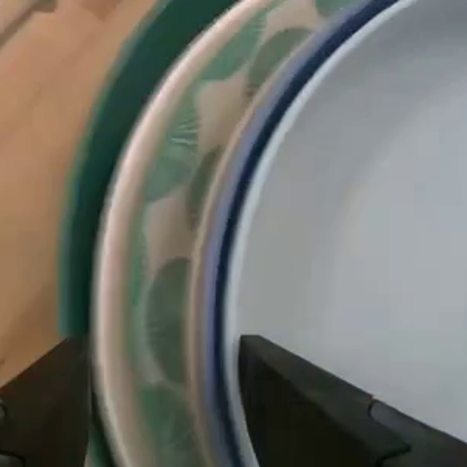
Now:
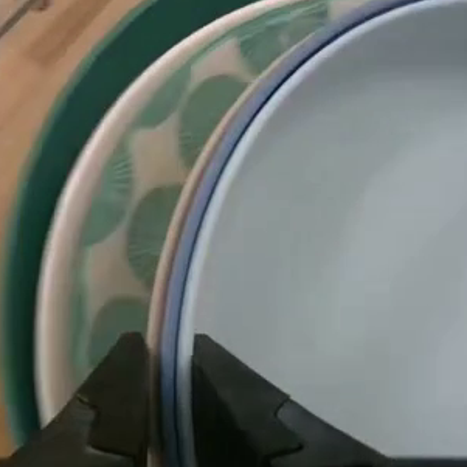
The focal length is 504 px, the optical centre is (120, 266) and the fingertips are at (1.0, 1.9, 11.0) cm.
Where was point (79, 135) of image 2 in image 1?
[150, 88]
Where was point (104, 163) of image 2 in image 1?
[175, 119]
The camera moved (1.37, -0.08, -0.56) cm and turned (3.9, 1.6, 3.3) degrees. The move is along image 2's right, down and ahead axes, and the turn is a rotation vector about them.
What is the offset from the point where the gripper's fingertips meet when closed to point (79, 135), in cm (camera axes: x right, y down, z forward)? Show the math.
Same point in image 1: (150, 88)
Lens distortion: small
With the camera's turn undone = (150, 88) rotated by (-3.9, -1.6, -3.3) degrees = (126, 125)
Disparity in x = 126 − 79 = 47 px
Pixels from centre = 126 − 120 = 6 px
Depth = (focal length × move right − pixels from centre × move ahead) / disparity = (504 × 1.37 − 6 × (-0.56)) / 47 = (690.48 − (-3.36)) / 47 = 693.84 / 47 = 14.8 cm
Right of the camera = (x − centre x) × depth / focal length = (79 − 120) × 14.8 / 504 = -1.2 cm
Down from the camera = (y − centre y) × depth / focal length = (135 − 266) × 14.8 / 504 = -3.8 cm
Offset = (right, down, depth) − fingertips = (-1.2, -3.8, 14.8) − (1.0, 1.9, 11.0) = (-2.2, -5.7, 3.8) cm
Would closing now pinch that exact spot? no
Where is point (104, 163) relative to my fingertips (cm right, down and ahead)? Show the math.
Same point in image 1: (175, 119)
Lens distortion: small
With the camera's turn undone = (175, 119) rotated by (-3.9, -1.6, -3.3) degrees = (153, 153)
Disparity in x = 153 − 104 = 49 px
Pixels from centre = 153 − 120 = 33 px
Depth = (focal length × move right − pixels from centre × move ahead) / disparity = (504 × 1.37 − 33 × (-0.56)) / 49 = (690.48 − (-18.48)) / 49 = 708.96 / 49 = 14.5 cm
Right of the camera = (x − centre x) × depth / focal length = (104 − 120) × 14.5 / 504 = -0.5 cm
Down from the camera = (y − centre y) × depth / focal length = (163 − 266) × 14.5 / 504 = -3.0 cm
Offset = (right, down, depth) − fingertips = (-0.5, -3.0, 14.5) − (1.0, 1.9, 11.0) = (-1.5, -4.9, 3.5) cm
Would closing now pinch that exact spot? no
